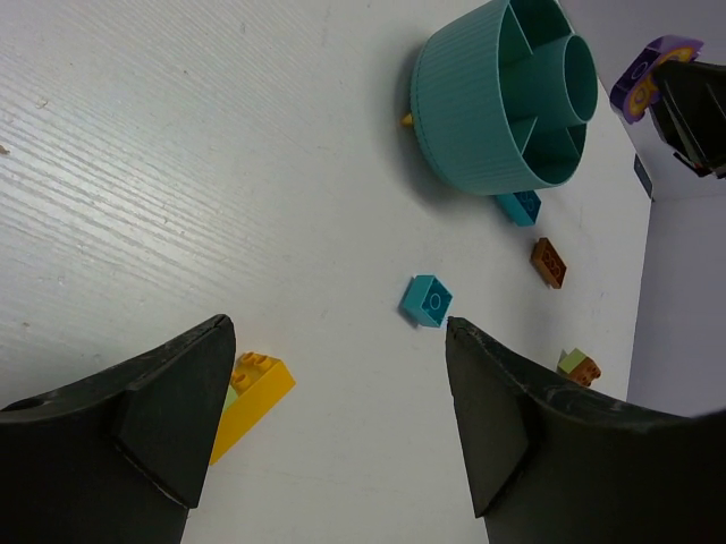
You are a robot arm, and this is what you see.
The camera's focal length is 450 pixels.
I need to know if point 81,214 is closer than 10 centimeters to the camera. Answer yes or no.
no

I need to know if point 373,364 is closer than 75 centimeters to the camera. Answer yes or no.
yes

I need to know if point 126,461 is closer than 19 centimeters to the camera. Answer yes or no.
yes

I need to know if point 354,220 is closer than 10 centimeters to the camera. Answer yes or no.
no

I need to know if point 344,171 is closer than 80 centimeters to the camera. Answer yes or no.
yes

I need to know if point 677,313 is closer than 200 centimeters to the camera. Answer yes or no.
yes

